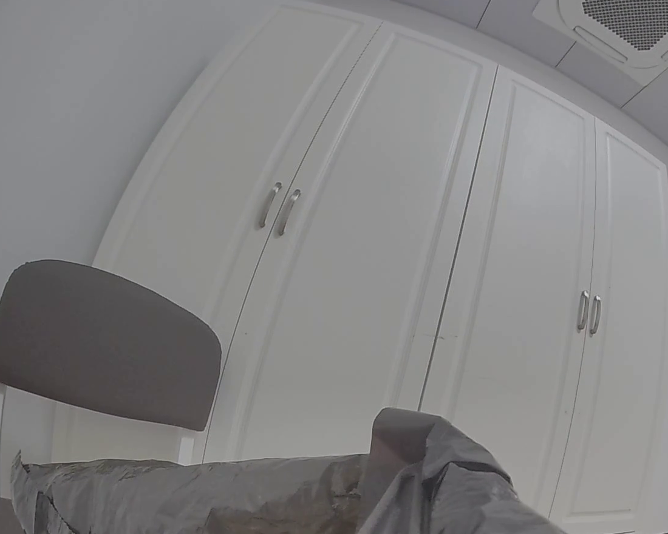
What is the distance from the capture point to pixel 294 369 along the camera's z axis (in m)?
0.610

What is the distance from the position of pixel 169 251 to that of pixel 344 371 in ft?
1.484

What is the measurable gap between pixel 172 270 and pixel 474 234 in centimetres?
67.2

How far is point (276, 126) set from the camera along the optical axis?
0.768 meters

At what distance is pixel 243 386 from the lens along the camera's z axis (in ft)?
1.982

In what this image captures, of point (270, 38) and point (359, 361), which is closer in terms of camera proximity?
point (359, 361)

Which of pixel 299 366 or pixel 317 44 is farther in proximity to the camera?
pixel 317 44

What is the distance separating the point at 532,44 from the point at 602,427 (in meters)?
2.208

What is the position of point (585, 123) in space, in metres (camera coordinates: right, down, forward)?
(0.792, -0.524, 0.793)

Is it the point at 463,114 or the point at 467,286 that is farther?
the point at 463,114

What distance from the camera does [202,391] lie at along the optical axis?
54.6cm

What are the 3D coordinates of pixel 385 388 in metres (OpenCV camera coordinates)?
(0.096, 0.240, 0.593)

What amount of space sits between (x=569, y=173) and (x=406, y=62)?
580 mm

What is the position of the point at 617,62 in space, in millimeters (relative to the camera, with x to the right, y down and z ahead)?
(1628, -1399, 1276)

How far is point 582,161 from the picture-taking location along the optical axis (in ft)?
2.453

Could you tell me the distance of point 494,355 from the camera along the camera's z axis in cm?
60.1

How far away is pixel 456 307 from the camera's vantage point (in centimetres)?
63.3

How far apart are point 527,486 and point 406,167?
0.813 m

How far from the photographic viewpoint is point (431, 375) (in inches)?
23.45

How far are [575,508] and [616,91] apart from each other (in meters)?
2.483

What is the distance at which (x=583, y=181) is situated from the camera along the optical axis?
0.728 meters
